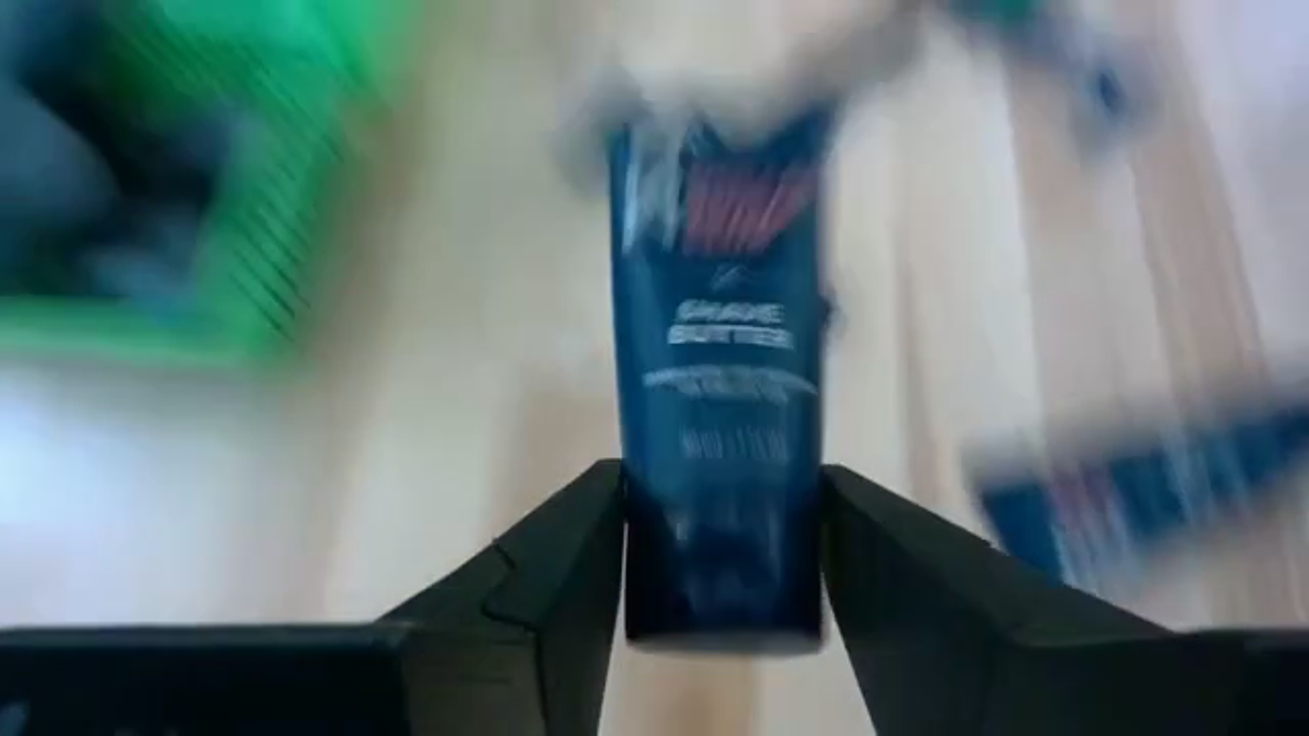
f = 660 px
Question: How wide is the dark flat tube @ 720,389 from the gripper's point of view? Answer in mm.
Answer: 30 mm

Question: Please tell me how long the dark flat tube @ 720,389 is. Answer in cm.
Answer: 7.3 cm

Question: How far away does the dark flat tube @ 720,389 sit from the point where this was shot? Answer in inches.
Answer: 3.6 in

